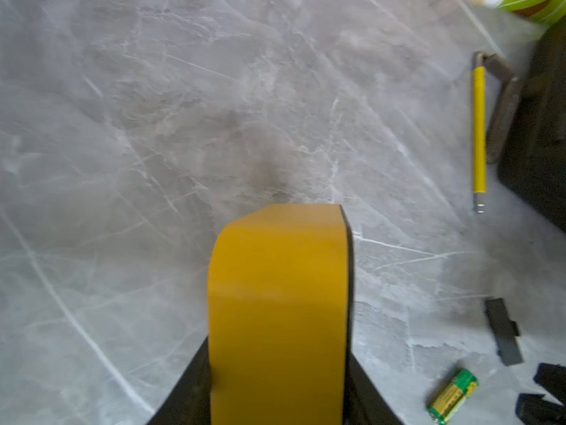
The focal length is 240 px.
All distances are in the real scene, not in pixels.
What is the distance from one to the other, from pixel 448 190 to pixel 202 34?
0.28 m

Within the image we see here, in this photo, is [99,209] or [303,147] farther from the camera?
[303,147]

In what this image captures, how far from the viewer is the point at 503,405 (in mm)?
225

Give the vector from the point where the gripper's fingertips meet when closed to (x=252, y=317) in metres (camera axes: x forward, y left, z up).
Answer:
(-0.028, 0.004, 0.022)

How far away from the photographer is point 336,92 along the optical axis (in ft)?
0.78

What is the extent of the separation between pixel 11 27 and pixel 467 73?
1.450 feet

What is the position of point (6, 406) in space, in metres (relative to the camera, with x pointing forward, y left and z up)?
(0.142, 0.173, -0.113)

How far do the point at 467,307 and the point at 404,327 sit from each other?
0.07 m

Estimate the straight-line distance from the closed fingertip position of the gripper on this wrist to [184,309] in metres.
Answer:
0.11

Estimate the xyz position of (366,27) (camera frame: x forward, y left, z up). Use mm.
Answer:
(260, -90, 187)

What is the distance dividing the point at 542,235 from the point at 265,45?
1.137 ft

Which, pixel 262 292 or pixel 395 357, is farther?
pixel 395 357

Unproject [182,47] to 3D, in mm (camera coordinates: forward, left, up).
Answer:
(207, 91, 138)

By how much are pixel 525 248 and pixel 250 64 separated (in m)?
0.33

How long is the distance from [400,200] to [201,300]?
0.648 ft

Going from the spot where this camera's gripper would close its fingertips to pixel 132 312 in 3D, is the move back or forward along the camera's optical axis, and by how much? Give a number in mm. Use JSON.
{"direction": "forward", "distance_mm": 71}

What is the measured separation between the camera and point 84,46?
0.19 meters

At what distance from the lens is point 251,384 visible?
0.07 meters

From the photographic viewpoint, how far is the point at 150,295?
17.1cm

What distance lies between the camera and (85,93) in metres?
0.18

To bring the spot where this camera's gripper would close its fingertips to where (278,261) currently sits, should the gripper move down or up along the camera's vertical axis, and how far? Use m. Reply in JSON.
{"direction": "up", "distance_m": 0.037}

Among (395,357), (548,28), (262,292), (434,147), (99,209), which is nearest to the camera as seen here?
(262,292)

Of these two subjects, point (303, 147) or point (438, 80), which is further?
point (438, 80)

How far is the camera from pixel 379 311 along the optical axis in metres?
0.21

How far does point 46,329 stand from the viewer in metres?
0.15

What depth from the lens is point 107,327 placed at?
0.529 ft

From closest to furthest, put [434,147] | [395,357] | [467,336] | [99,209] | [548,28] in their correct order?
[99,209]
[395,357]
[467,336]
[434,147]
[548,28]
